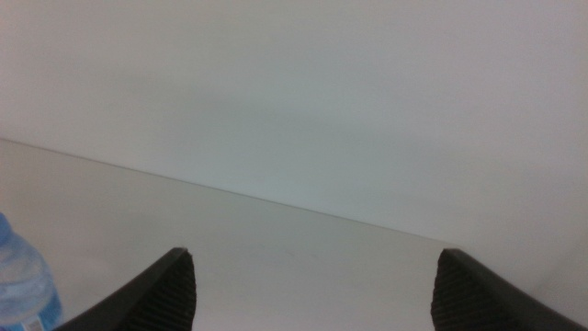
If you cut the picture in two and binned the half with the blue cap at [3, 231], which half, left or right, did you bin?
Left.
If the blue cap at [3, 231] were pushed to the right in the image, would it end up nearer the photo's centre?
Yes.
